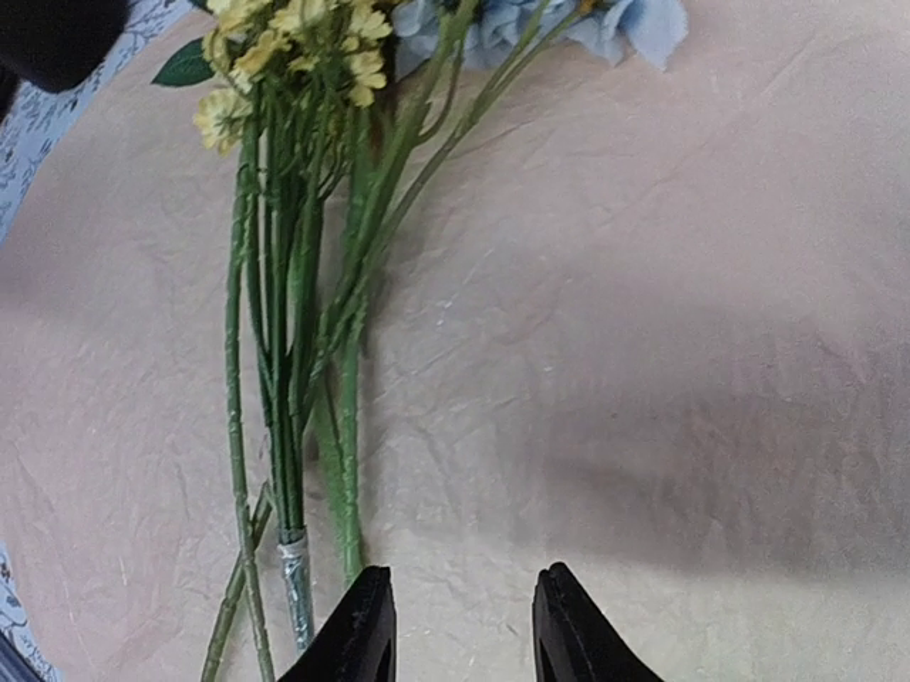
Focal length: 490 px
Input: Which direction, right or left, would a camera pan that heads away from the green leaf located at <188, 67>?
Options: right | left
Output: right
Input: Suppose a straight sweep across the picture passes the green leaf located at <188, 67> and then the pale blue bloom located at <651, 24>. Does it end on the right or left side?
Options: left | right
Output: right
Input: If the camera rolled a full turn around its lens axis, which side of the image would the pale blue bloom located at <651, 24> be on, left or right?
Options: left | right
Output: right
